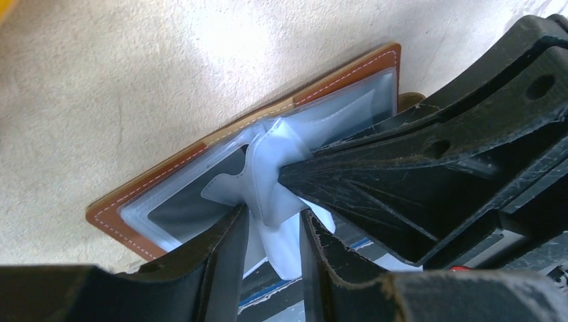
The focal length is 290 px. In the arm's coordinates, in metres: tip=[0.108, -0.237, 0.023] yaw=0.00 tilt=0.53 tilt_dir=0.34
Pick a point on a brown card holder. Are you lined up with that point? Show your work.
Brown card holder: at (381, 60)
Going straight down, the gripper lands at: (264, 198)
Error right in the picture: about 0.067 m
Error up in the picture: about 0.064 m
Picture right, in the arm's axes = (cos(yaw), sin(yaw)) = (cos(0.00), sin(0.00)) = (1.000, 0.000)
Picture up, in the arm's axes = (-sin(yaw), cos(yaw)) = (0.000, 1.000)
Move = error right * picture right + error up * picture up = 0.067 * (1.000, 0.000) + 0.064 * (0.000, 1.000) = (0.067, 0.064) m
Target = tip + move = (0.108, -0.237) + (0.067, 0.064) = (0.175, -0.173) m
Length of the move = sqrt(0.067^2 + 0.064^2) = 0.093 m
Lined up (within 0.02 m)? 0.093 >= 0.02, so no
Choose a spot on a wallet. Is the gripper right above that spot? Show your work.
Wallet: at (220, 174)
Going straight down, the gripper lands at: (264, 198)
Error right in the picture: about -0.021 m
Error up in the picture: about 0.022 m
Picture right, in the arm's axes = (cos(yaw), sin(yaw)) = (cos(0.00), sin(0.00)) = (1.000, 0.000)
Picture up, in the arm's axes = (-sin(yaw), cos(yaw)) = (0.000, 1.000)
Move = error right * picture right + error up * picture up = -0.021 * (1.000, 0.000) + 0.022 * (0.000, 1.000) = (-0.021, 0.022) m
Target = tip + move = (0.108, -0.237) + (-0.021, 0.022) = (0.087, -0.215) m
Length of the move = sqrt((-0.021)^2 + 0.022^2) = 0.030 m
Lined up (within 0.02 m)? 0.030 >= 0.02, so no
